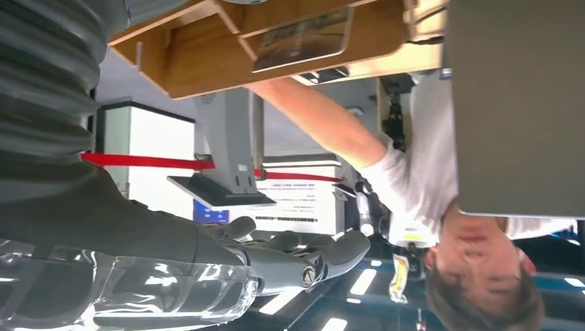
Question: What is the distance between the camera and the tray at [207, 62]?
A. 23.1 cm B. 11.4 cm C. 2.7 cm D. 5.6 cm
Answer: A

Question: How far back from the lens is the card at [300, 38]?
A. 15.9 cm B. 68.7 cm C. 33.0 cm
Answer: A

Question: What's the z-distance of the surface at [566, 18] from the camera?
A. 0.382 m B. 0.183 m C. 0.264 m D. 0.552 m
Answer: C

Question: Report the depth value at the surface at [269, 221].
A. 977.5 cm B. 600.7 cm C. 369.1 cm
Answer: B

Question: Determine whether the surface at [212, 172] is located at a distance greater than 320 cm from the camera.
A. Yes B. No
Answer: B

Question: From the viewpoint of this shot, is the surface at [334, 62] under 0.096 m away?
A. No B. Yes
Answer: A

